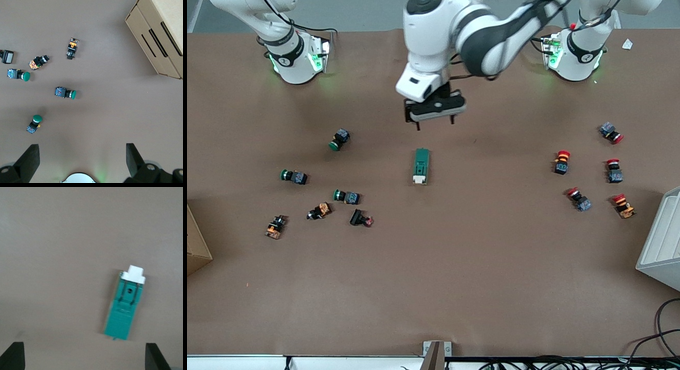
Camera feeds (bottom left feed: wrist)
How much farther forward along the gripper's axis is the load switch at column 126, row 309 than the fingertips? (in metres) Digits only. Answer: 0.202
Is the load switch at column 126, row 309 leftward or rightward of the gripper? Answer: right
